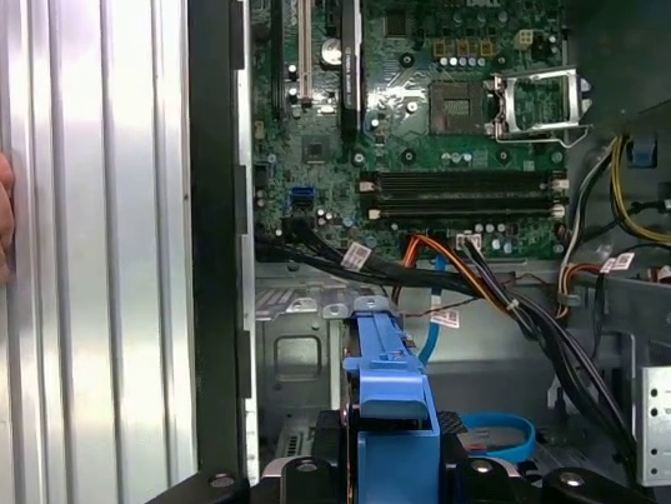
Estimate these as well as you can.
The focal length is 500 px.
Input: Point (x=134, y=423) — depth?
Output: Roughly 15.9in.
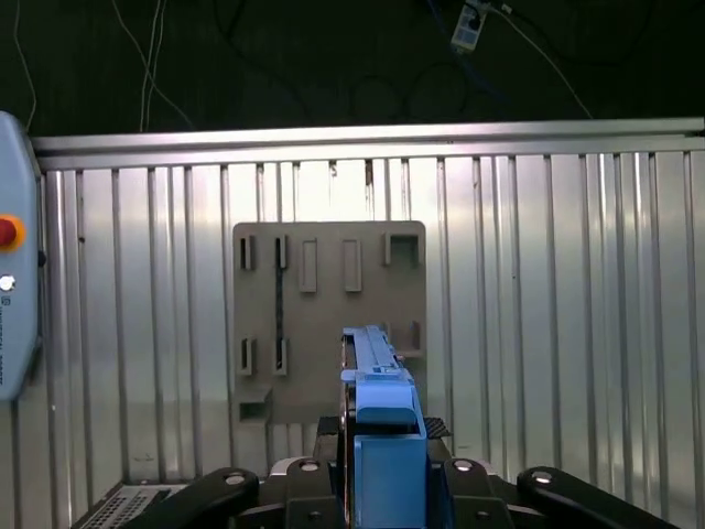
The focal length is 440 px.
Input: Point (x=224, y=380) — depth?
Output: Roughly 18.9in.
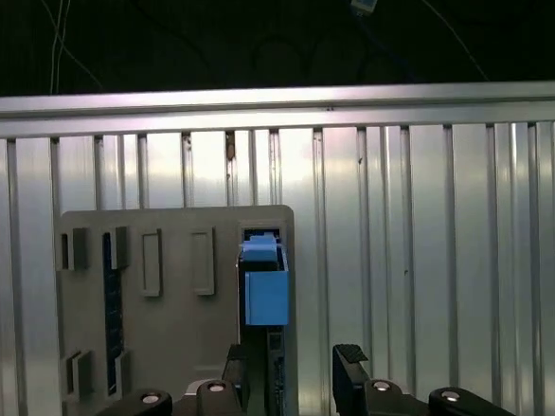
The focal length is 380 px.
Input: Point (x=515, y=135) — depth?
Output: Roughly 13.8in.
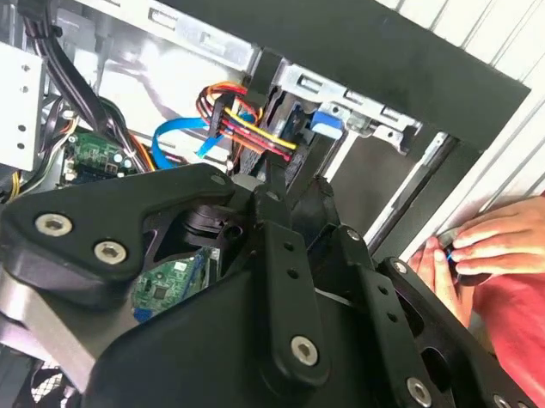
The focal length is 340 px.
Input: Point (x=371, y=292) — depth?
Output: Roughly 3.5in.
